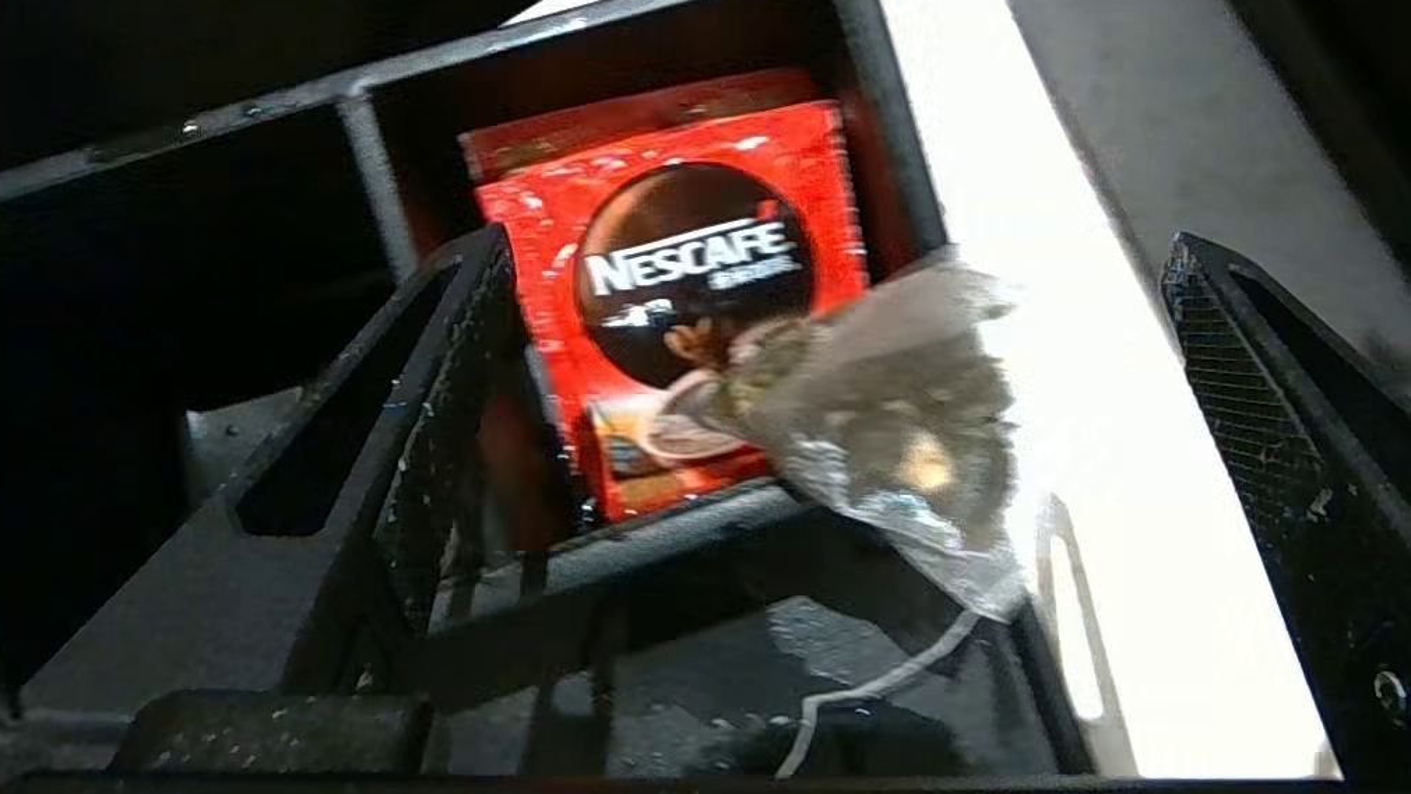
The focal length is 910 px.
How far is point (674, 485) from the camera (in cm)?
18.1
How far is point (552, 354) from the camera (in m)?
0.168
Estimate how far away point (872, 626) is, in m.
0.194
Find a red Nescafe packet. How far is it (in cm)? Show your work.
Pixel: (688, 246)
Edges: (541, 355), (863, 248)
Apparent size = sqrt((863 - 541)^2 + (355 - 248)^2) = 339 px
Actual size: about 6.2 cm
Depth = focal length * actual size / apparent size = 910 * 6.2 / 339 = 16.6 cm
